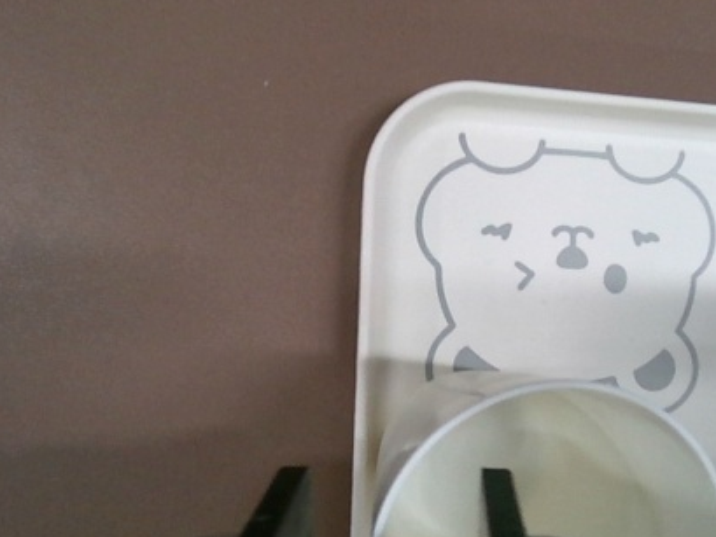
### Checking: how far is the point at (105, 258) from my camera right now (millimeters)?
208 mm

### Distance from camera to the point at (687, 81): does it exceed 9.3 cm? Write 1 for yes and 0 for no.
1

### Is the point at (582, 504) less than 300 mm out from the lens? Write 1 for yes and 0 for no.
1

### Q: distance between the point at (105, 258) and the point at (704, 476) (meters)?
0.172 m

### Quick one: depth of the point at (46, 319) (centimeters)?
20.7 cm

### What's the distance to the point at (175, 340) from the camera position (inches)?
8.2 in

